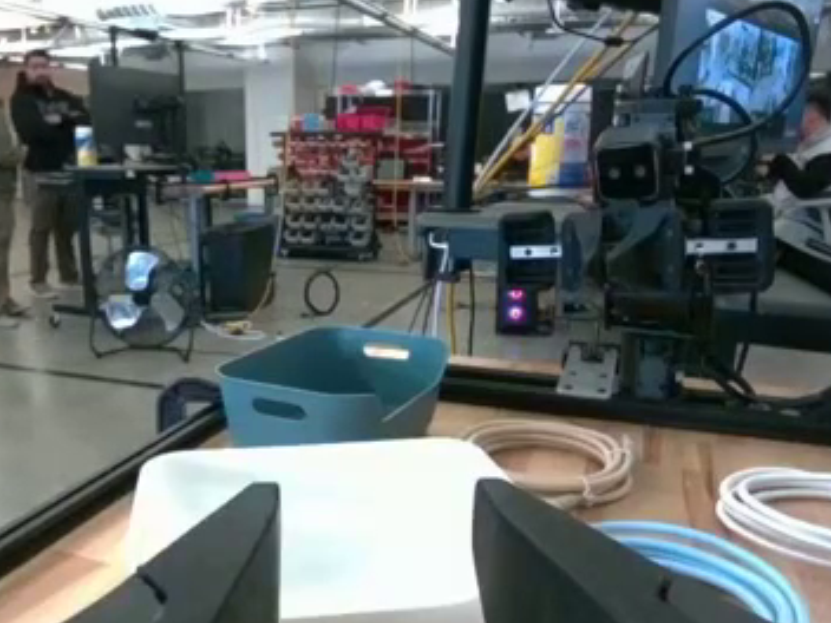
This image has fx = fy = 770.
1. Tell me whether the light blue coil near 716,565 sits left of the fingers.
no
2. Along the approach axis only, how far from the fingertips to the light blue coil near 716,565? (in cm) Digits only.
27.2
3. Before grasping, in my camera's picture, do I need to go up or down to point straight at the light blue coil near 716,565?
down
